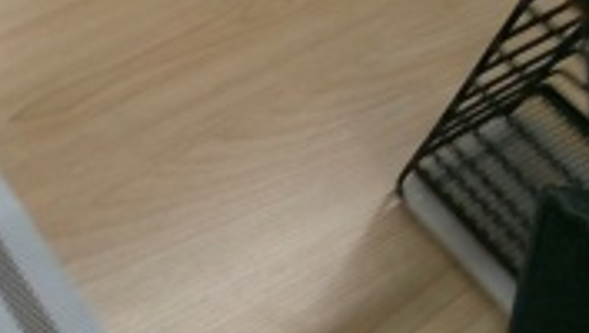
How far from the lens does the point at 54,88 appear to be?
317 mm

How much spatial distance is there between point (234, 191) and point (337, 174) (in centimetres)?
4.7

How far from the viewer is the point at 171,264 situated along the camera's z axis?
0.925 ft

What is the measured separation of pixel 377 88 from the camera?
1.178ft

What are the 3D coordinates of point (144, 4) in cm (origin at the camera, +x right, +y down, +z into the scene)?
(-7.4, -8.0, 35.8)

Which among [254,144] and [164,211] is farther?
[254,144]

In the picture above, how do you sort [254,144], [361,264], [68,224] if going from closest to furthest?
1. [68,224]
2. [361,264]
3. [254,144]

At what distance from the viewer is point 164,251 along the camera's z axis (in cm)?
28.5

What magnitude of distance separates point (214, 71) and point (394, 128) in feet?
0.281

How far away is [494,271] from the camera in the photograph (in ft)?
0.968

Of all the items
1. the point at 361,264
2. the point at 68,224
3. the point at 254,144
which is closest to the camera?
the point at 68,224

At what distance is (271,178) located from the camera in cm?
31.6

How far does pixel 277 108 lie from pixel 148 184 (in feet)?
0.241

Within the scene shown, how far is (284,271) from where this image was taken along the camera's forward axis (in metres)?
0.293

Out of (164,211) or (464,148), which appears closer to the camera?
(164,211)

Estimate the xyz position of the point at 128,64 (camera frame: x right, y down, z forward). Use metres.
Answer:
(-0.078, -0.048, 0.334)

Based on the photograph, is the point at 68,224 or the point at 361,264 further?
the point at 361,264

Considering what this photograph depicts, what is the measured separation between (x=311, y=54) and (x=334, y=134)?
47 mm

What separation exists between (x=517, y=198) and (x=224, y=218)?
122mm

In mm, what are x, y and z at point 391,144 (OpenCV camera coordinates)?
(41, -9, 342)

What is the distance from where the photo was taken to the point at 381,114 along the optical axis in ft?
1.150

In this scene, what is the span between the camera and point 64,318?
0.845ft

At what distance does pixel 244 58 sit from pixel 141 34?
0.051 m
